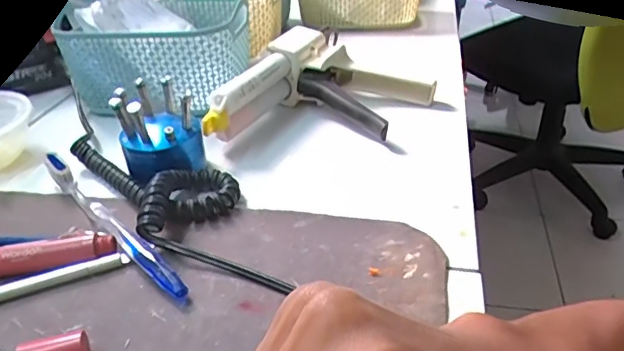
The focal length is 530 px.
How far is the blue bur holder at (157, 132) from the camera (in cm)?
39.8
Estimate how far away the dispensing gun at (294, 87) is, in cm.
45.4
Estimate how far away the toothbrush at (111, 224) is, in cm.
34.6
